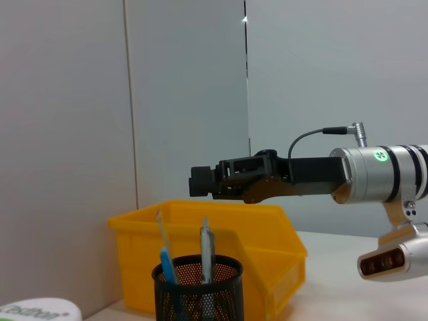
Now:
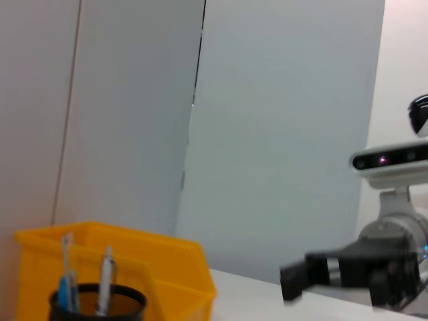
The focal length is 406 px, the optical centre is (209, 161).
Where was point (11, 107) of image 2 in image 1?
[81, 103]
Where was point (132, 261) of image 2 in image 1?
[220, 230]
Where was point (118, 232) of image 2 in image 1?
[200, 206]
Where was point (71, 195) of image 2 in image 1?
[149, 178]
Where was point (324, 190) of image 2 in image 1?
[403, 132]
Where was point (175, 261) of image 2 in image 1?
[260, 227]
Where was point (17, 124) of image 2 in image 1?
[90, 118]
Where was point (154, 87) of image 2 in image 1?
[208, 59]
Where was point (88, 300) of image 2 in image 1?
[187, 272]
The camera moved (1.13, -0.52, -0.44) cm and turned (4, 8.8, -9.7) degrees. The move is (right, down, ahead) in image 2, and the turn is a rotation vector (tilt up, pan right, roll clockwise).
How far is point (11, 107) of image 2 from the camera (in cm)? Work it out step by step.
In image 1: (81, 103)
Lens distortion: small
With the camera's turn undone = (81, 103) rotated by (-4, -8.8, 9.7) degrees = (20, 102)
Parallax in x = 20 - 11 = 9 px, too small to triangulate
Estimated depth: about 47.9 cm
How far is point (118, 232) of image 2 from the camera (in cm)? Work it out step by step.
In image 1: (200, 206)
Lens distortion: small
With the camera's turn undone = (200, 206) rotated by (-4, -8.8, 9.7) degrees = (127, 228)
Parallax in x = 127 - 118 = 9 px, too small to triangulate
Estimated depth: about 58.5 cm
